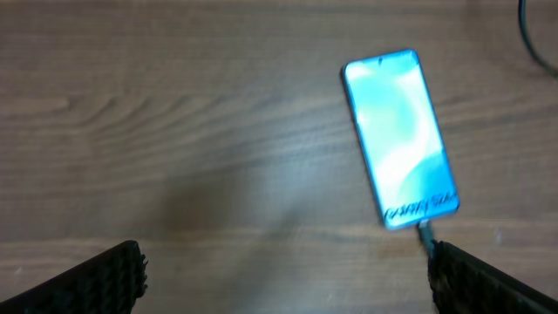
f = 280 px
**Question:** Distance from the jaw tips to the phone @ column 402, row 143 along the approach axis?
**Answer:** 16.9 centimetres ahead.

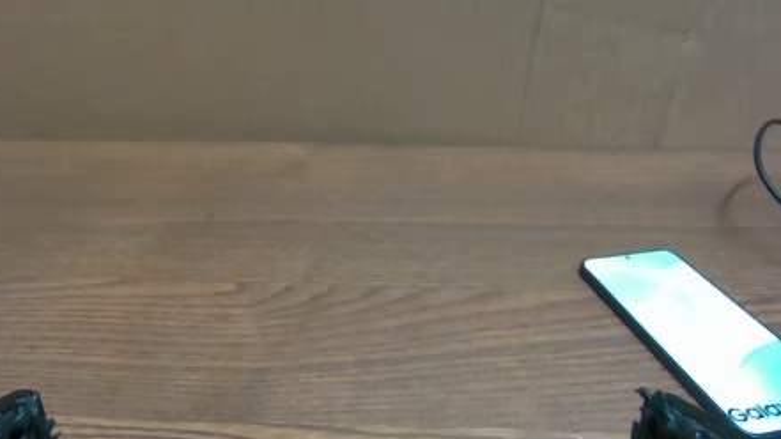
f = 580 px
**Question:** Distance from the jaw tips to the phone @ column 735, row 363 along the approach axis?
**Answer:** 18.5 centimetres ahead.

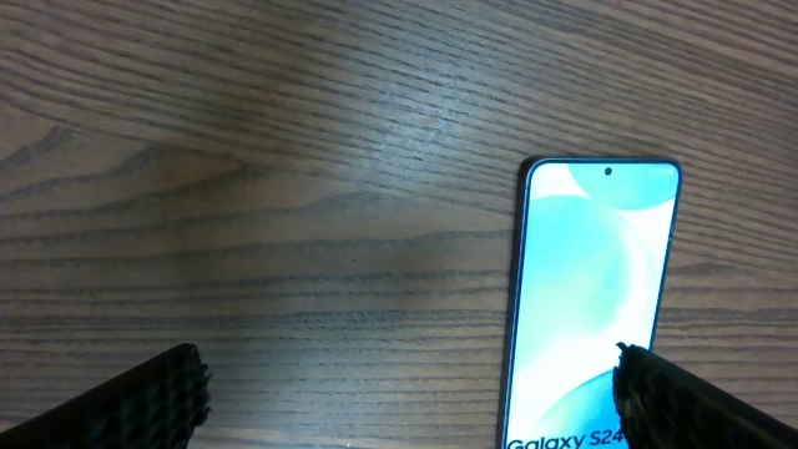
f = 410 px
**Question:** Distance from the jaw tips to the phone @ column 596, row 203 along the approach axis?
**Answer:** 9.1 centimetres ahead.

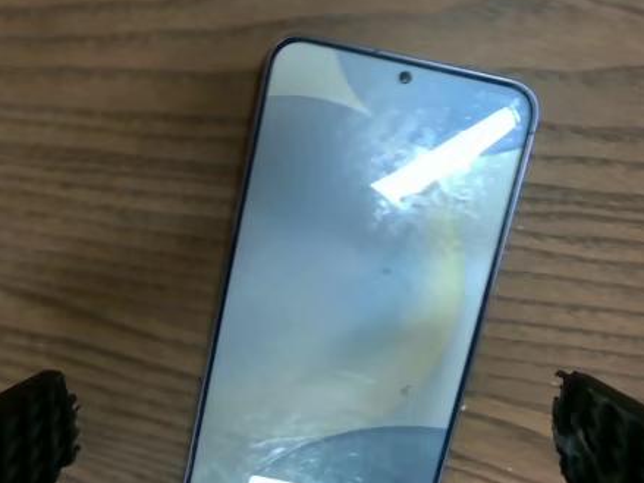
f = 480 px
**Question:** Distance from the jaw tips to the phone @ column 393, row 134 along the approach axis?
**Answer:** 6.1 centimetres ahead.

